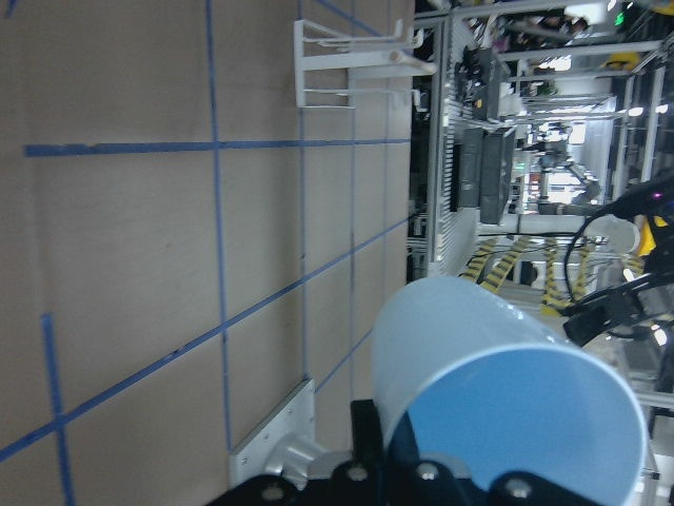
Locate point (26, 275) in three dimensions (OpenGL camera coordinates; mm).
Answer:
(-262, -20, -404)

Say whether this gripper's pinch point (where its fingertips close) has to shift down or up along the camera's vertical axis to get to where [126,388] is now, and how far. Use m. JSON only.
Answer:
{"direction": "down", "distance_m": 0.086}

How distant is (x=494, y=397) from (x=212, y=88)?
0.55 metres

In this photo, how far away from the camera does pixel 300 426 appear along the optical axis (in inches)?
35.83

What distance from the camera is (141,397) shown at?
539 mm

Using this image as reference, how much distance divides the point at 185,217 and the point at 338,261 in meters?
0.52

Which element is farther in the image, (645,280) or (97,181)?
(97,181)

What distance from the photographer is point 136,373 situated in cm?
53.0

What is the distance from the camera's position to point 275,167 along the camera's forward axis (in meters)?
0.78

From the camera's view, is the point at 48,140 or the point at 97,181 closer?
the point at 48,140

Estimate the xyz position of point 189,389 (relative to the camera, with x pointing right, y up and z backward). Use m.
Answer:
(-0.193, -0.174, -0.616)

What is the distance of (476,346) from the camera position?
0.14m

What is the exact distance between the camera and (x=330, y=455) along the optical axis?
132mm

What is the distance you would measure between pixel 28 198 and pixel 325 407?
79.1 cm

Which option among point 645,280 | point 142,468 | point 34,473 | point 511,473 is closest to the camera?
point 511,473

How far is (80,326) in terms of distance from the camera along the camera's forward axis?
45.8 centimetres

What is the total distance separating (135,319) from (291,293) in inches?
14.51

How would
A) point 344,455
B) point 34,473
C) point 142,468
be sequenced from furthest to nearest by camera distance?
point 142,468 → point 34,473 → point 344,455

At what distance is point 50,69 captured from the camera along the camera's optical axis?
41.1 centimetres

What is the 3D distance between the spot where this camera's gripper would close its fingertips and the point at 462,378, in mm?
58

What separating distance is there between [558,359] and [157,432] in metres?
0.52

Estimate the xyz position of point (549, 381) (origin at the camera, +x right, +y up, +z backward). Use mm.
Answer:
(79, -49, -185)

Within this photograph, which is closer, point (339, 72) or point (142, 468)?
point (142, 468)

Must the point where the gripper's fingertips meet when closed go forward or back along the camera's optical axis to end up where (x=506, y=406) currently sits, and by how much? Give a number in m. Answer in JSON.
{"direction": "forward", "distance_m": 0.036}

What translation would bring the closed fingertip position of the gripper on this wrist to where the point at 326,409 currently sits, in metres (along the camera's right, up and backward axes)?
(-0.044, -0.285, -0.905)

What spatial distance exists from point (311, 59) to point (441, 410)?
2.214 feet

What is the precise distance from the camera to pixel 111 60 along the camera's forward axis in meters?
0.47
